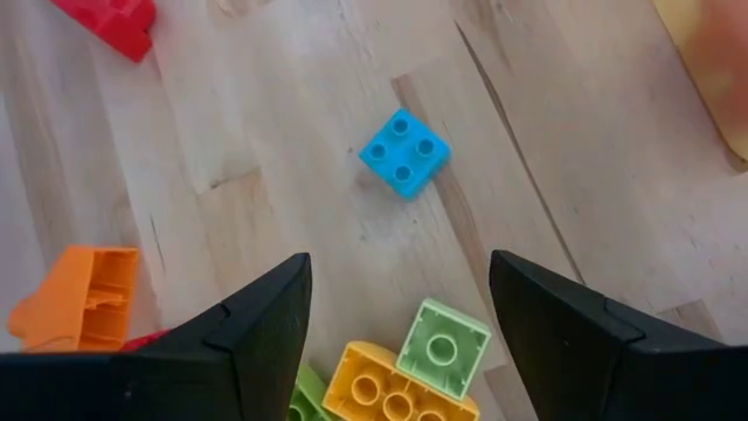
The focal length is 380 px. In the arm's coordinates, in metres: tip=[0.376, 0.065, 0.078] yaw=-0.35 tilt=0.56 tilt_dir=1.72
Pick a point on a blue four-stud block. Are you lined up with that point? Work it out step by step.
Blue four-stud block: pixel (404, 152)
Going straight down, the gripper lands at: (443, 266)
Error right in the picture ≈ -0.015 m
Error up in the picture ≈ 0.054 m
Picture right, in the arm's axes = (cos(yaw), sin(yaw)) = (cos(-0.35), sin(-0.35)) = (0.939, -0.343)
Picture up, in the arm's axes = (-sin(yaw), cos(yaw)) = (0.343, 0.939)
Move = error right × picture right + error up × picture up = -0.015 × (0.939, -0.343) + 0.054 × (0.343, 0.939) = (0.004, 0.056) m
Target = tip + move = (0.376, 0.065) + (0.004, 0.056) = (0.380, 0.121) m
Distance to move = √(0.004² + 0.056²) = 0.056 m
Lined up (within 0.02 m)? 0.056 ≥ 0.02, so no
